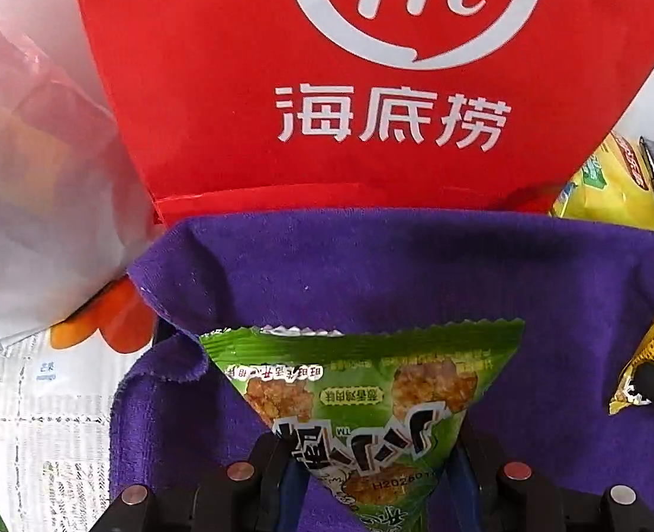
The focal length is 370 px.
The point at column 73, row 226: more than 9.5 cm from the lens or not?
Yes

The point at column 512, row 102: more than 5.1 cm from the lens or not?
Yes

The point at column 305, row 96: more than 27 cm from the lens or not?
No

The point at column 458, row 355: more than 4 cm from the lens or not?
Yes

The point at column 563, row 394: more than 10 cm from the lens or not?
Yes

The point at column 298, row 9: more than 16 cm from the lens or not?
No

